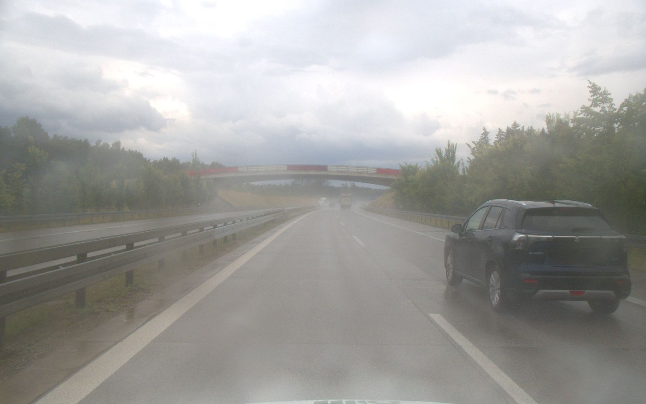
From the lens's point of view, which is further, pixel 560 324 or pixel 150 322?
pixel 150 322

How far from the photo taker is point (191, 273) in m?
11.7

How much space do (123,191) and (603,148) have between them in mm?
42591

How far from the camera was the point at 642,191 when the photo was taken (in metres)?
18.5

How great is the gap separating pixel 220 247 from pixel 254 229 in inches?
378

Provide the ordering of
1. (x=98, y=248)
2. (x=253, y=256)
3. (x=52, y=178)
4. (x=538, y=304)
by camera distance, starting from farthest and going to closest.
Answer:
(x=52, y=178) → (x=253, y=256) → (x=98, y=248) → (x=538, y=304)

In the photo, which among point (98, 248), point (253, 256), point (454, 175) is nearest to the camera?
point (98, 248)

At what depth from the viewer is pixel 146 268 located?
12819 mm

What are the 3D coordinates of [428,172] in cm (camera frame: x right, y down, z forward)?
(1077, -273, 5854)

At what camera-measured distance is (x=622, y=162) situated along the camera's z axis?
68.4 feet

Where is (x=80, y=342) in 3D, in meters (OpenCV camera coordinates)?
(-2.66, 1.47, 5.83)

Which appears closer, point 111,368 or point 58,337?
point 111,368

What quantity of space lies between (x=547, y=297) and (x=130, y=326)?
15.7 feet

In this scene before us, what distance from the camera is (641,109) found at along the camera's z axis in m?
20.7

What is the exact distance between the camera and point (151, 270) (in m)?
12.3

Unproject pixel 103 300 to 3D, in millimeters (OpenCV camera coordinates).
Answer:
(-3488, 1502, 8440)

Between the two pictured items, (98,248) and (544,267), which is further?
(98,248)

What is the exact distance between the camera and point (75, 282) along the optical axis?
668cm

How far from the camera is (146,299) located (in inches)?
337

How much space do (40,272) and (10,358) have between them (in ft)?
2.77

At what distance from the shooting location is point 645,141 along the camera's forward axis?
1930 cm

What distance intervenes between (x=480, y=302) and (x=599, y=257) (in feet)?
8.85

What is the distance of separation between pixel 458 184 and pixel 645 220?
26.5 metres
